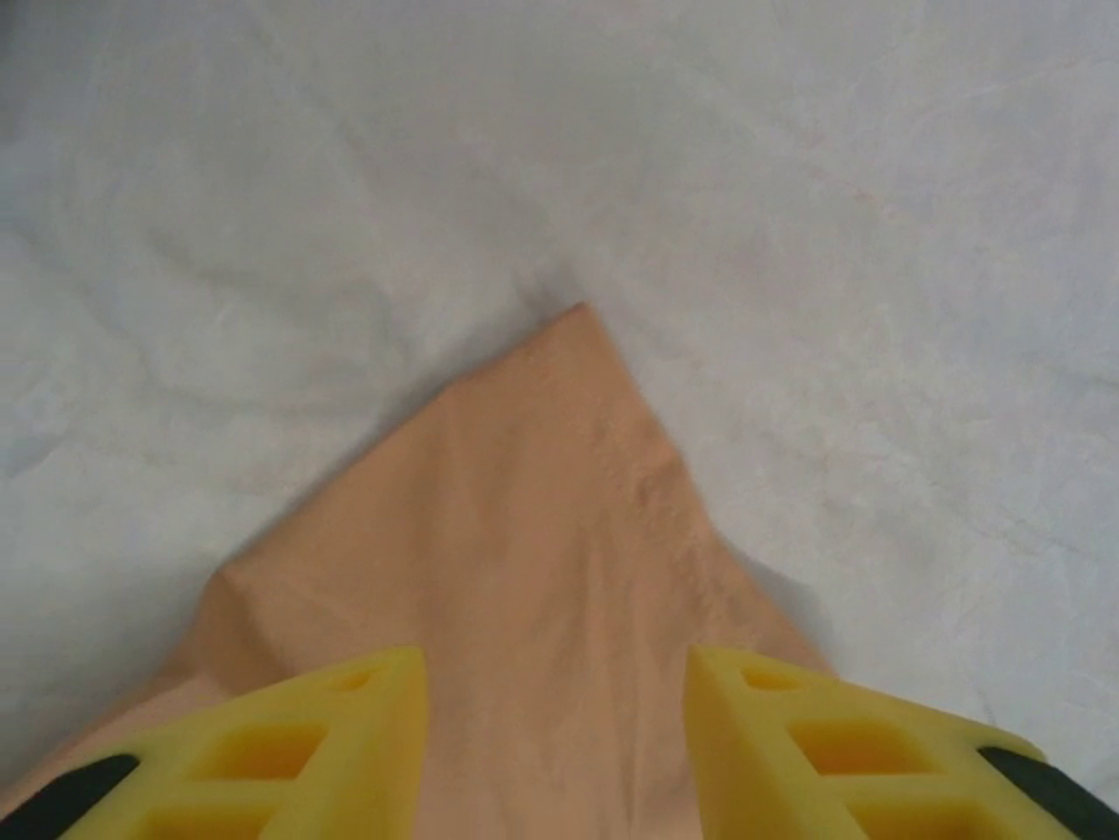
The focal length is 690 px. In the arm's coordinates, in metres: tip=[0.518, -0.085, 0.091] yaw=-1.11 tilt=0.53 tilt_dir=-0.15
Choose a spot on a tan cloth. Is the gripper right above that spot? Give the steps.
Tan cloth: pixel (521, 534)
Going straight down, the gripper lands at: (459, 571)
Offset right in the image ≈ 0.014 m
Offset up in the image ≈ 0.008 m
Image right, in the arm's axes = (cos(yaw), sin(yaw)) = (cos(-1.11), sin(-1.11)) = (0.445, -0.896)
Image up, in the arm's axes = (-sin(yaw), cos(yaw)) = (0.896, 0.445)
Move = offset right · image right + offset up · image up = 0.014 · (0.445, -0.896) + 0.008 · (0.896, 0.445) = (0.013, -0.009) m
Goal = tip + move = (0.518, -0.085) + (0.013, -0.009) = (0.531, -0.094) m
Length of the move = √(0.013² + (-0.009)²) = 0.016 m
Lined up (within 0.02 m)? 0.016 < 0.02, so yes
